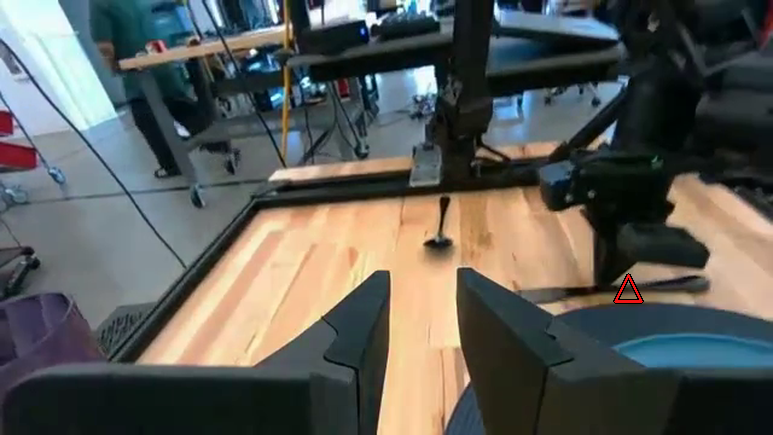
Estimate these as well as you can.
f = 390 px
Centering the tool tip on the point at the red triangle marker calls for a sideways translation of 24 centimetres to the right.
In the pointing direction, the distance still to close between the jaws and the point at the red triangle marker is 27 centimetres.
